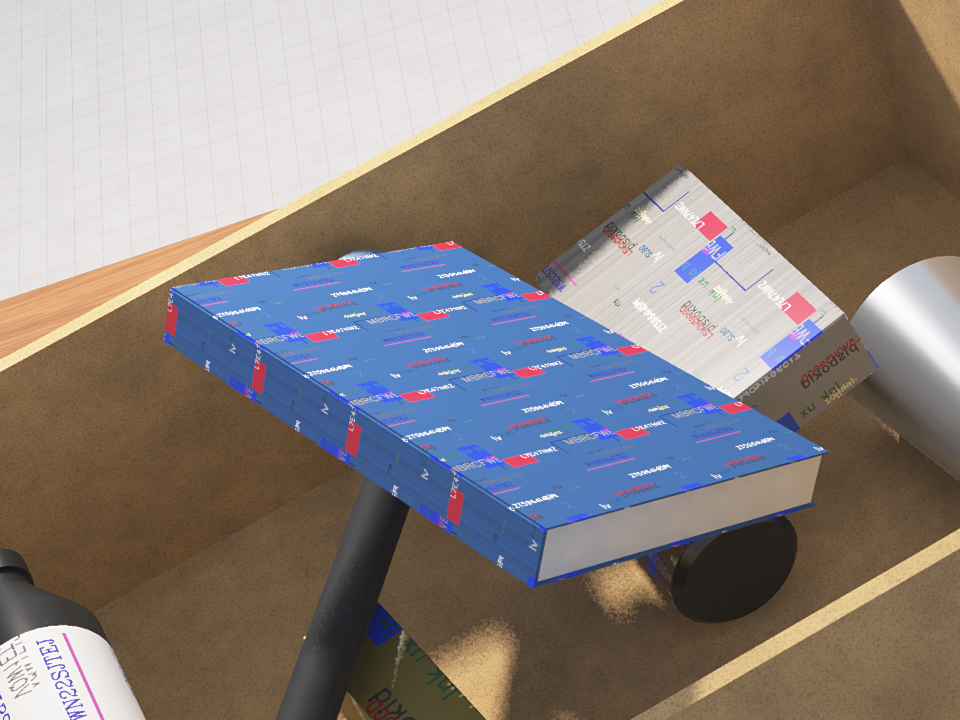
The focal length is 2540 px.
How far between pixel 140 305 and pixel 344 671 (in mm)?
236

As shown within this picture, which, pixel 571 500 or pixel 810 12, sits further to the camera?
pixel 810 12

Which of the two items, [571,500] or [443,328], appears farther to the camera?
[443,328]

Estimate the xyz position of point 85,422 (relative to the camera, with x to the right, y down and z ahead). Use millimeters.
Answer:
(-197, 31, 1265)

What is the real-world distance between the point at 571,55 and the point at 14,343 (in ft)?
1.432

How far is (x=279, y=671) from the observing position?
4.148 ft

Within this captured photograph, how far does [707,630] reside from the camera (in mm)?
1200

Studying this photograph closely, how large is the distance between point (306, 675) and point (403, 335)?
154mm

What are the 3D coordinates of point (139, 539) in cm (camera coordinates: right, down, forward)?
(-17.7, 9.3, 132.0)

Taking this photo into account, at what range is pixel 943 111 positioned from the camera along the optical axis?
1.306m

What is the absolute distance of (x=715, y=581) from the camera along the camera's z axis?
3.844ft

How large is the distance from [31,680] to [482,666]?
0.827 feet

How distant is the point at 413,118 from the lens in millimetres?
3086

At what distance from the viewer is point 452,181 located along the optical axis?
4.184 feet

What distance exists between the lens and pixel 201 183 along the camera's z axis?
3.123m

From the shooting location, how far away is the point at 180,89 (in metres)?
3.282
